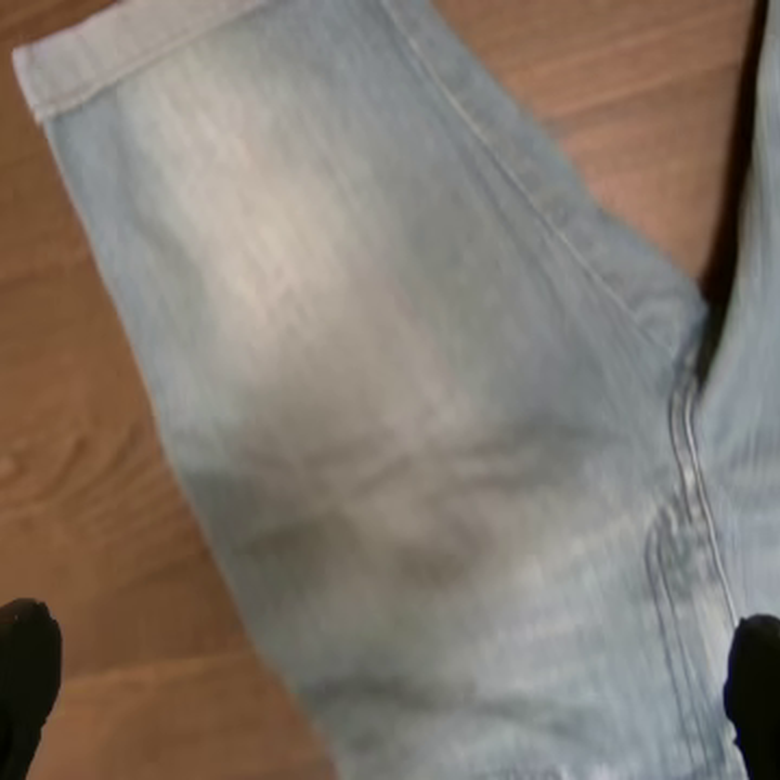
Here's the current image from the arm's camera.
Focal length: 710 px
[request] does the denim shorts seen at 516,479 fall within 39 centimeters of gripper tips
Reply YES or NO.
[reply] YES
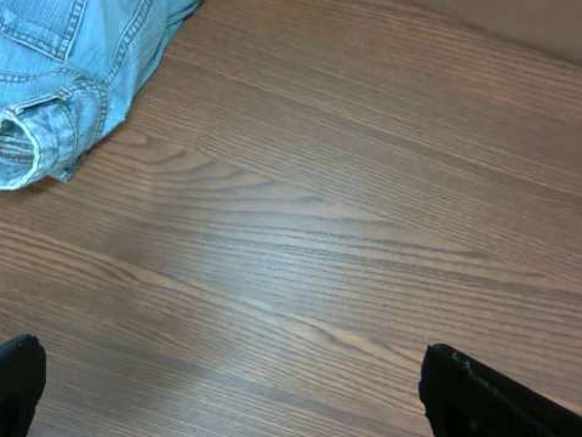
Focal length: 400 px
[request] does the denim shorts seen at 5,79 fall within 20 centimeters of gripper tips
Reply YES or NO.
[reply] NO
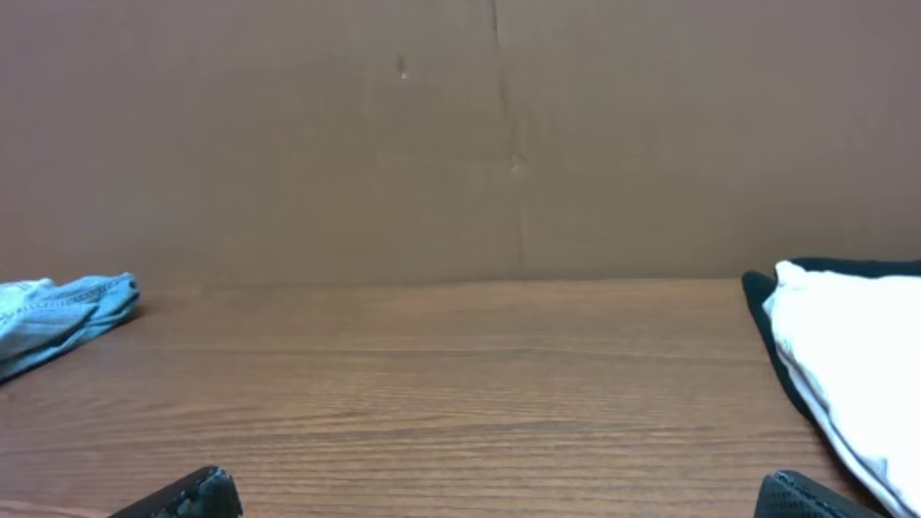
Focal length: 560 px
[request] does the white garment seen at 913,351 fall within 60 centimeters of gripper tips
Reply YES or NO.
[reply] YES
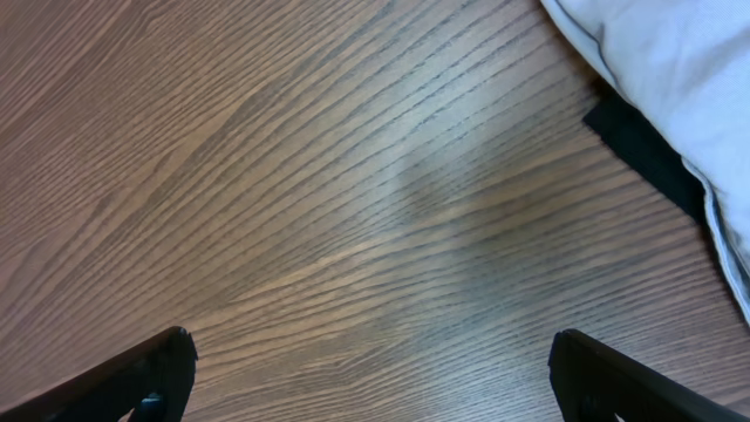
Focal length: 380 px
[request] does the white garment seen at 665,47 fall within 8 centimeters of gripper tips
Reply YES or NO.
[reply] NO
